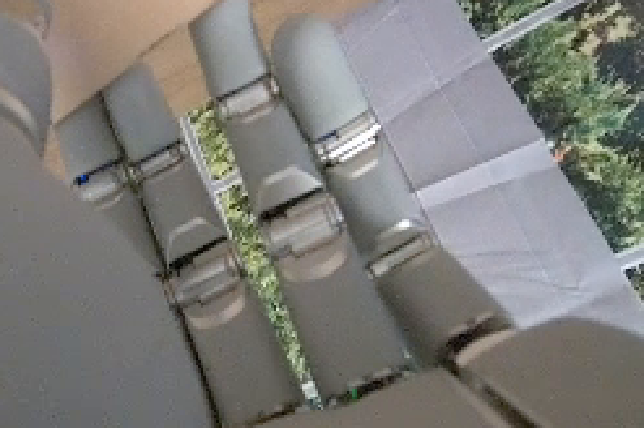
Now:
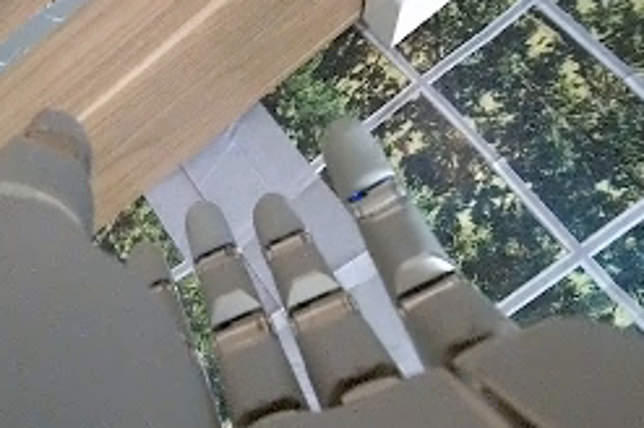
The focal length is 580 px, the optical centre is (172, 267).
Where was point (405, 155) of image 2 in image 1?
[602, 42]
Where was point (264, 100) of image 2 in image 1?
out of view
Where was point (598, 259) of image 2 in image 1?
out of view
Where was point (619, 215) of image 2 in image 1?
out of view
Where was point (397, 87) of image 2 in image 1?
out of view
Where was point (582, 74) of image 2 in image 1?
out of view
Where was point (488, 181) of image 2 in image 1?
out of view
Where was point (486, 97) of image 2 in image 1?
out of view
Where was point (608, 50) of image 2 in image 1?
out of view
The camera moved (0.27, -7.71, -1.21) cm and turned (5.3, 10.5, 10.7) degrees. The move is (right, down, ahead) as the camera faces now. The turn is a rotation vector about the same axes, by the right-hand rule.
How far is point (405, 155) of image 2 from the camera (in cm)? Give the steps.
In image 1: (602, 42)
Lens distortion: small, but non-square pixels can throw off triangulation
Estimated depth ≈ 55.3 cm
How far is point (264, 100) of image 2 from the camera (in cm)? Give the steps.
In image 1: out of view, so can't triangulate
Estimated depth ≈ 60.2 cm
